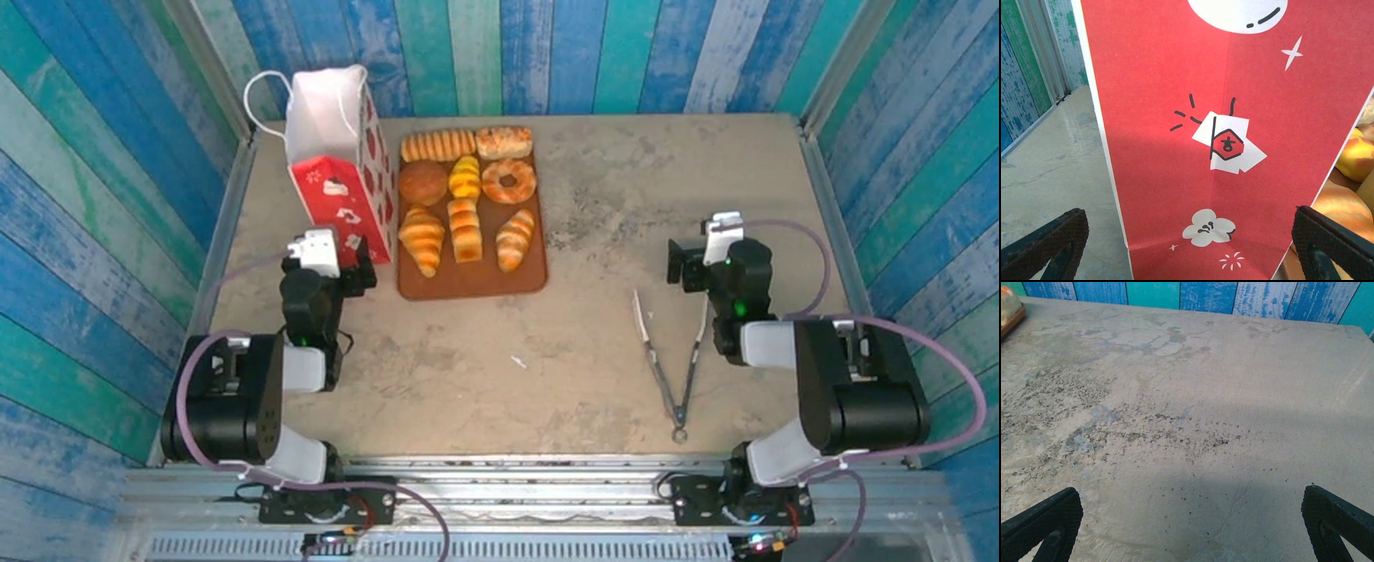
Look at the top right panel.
What is the two-direction offset between the gripper axis and the bag seen at (1176, 175)? Measure in m.
Answer: Left: 0.007 meters; up: 0.002 meters
Is the gripper going to be short of the bag seen at (1176, 175) even after moving 0.06 meters in the direction it points?
[a] No [b] Yes
Answer: a
